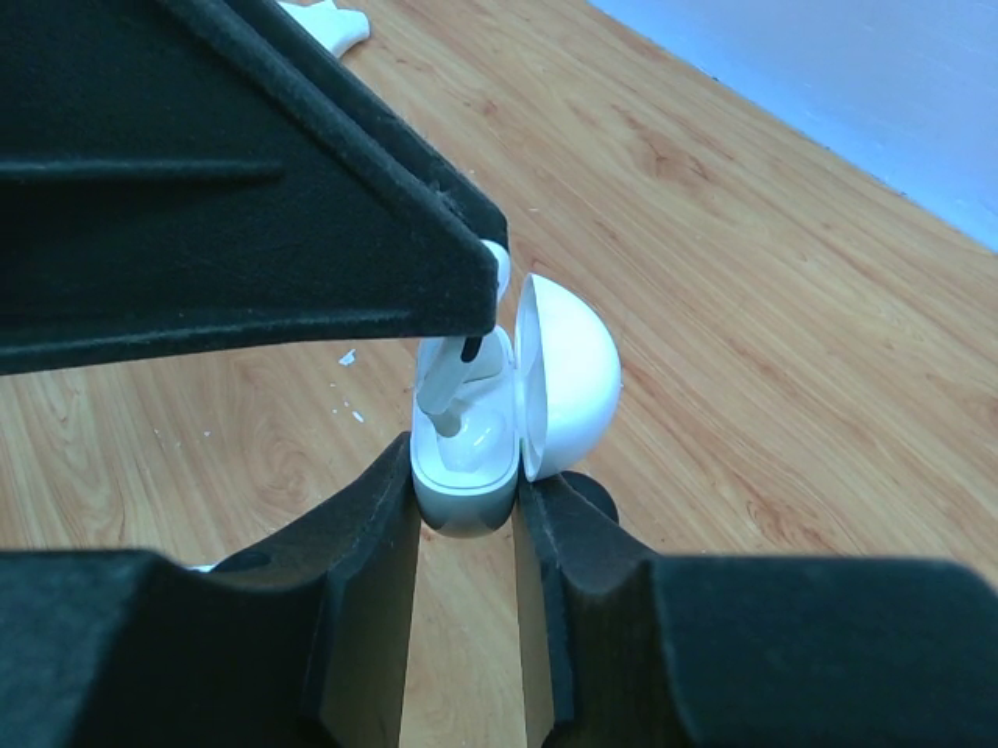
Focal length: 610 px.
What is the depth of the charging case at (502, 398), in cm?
11.4
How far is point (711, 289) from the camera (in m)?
0.42
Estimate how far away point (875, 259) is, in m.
0.46
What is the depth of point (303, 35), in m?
0.09
